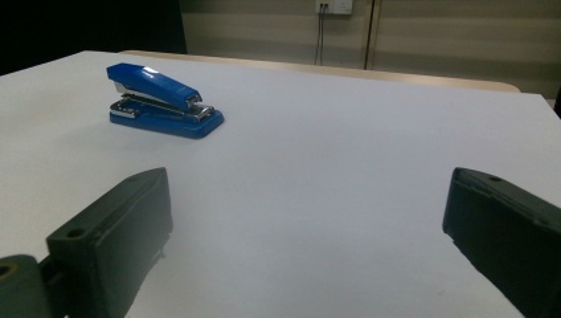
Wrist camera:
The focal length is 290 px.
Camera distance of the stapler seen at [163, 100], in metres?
The camera is 0.297 metres from the stapler seen at [163, 100].
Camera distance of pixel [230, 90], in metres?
The camera is 0.392 metres from pixel [230, 90].
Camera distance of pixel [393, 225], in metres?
The camera is 0.185 metres from pixel [393, 225].
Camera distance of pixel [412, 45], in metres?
The camera is 1.359 metres from pixel [412, 45].
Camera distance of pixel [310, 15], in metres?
The camera is 1.413 metres from pixel [310, 15].
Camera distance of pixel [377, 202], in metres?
The camera is 0.204 metres from pixel [377, 202].
